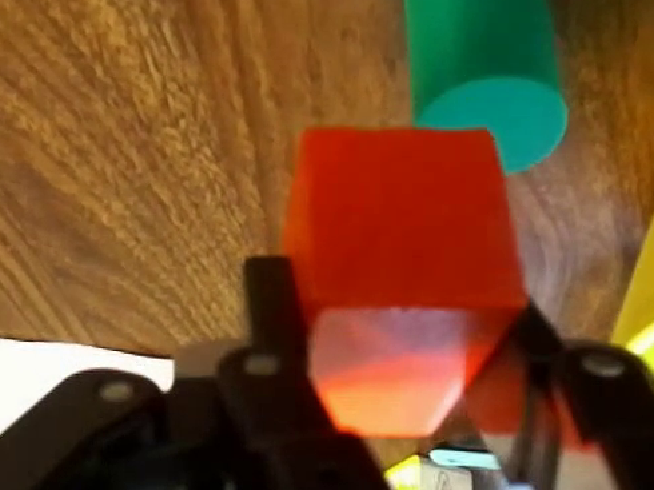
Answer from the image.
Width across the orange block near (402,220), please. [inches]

1.3 inches.

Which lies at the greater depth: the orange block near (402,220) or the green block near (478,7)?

The green block.

